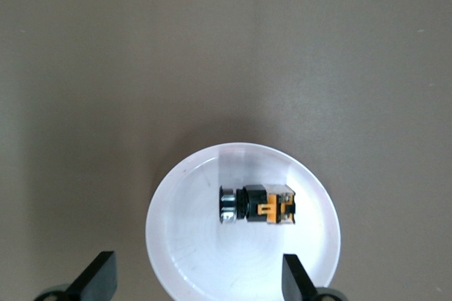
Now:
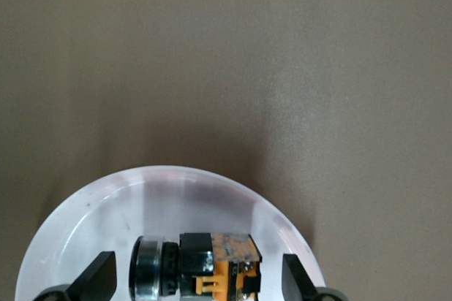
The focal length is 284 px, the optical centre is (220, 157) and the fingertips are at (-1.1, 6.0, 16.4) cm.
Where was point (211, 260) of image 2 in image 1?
[266, 195]
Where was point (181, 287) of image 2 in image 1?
[249, 211]
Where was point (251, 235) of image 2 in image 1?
[287, 184]
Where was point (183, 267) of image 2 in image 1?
[249, 199]
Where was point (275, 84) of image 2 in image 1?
[299, 89]
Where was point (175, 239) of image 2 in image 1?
[242, 188]
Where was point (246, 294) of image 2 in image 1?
[287, 215]
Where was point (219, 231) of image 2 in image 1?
[267, 183]
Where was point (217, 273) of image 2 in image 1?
[270, 202]
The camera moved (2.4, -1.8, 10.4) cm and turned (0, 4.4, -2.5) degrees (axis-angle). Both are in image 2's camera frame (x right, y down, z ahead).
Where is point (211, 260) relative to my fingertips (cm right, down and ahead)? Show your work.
In image 1: (266, 195)
Lens distortion: small
Corrected for the turn = (266, 195) rotated by (0, -4.4, 2.5) degrees = (242, 196)
Disparity in y = 196 - 260 = -64 px
Pixels from centre = 196 - 157 = 39 px
Depth = (focal length * move down - pixels from centre * move ahead) / disparity = (284 * (-1.8) - 39 * 10.4) / (-64) = (-511.2 - 405.6) / (-64) = -916.8 / (-64) = 14.3 cm
Right of the camera = (x - centre x) * depth / focal length = (211 - 220) * 14.3 / 284 = -0.5 cm
Down from the camera = (y - centre y) * depth / focal length = (260 - 157) * 14.3 / 284 = 5.2 cm
Offset = (right, down, depth) - fingertips = (-0.5, 5.2, 14.3) - (-1.1, 6.0, 16.4) = (0.6, -0.8, -2.1) cm
Between the fingers? yes
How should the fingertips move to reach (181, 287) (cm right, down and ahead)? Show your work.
In image 1: (249, 211)
Lens distortion: small
Corrected for the turn = (249, 211) rotated by (0, -4.4, 2.5) degrees = (225, 211)
Disparity in y = 211 - 287 = -76 px
Pixels from centre = 211 - 157 = 54 px
Depth = (focal length * move down - pixels from centre * move ahead) / disparity = (284 * (-1.8) - 54 * 10.4) / (-76) = (-511.2 - 561.6) / (-76) = -1072.8 / (-76) = 14.1 cm
Right of the camera = (x - centre x) * depth / focal length = (181 - 220) * 14.1 / 284 = -1.9 cm
Down from the camera = (y - centre y) * depth / focal length = (287 - 157) * 14.1 / 284 = 6.5 cm
Offset = (right, down, depth) - fingertips = (-1.9, 6.5, 14.1) - (-1.1, 6.0, 16.4) = (-0.8, 0.5, -2.3) cm
Between the fingers? yes
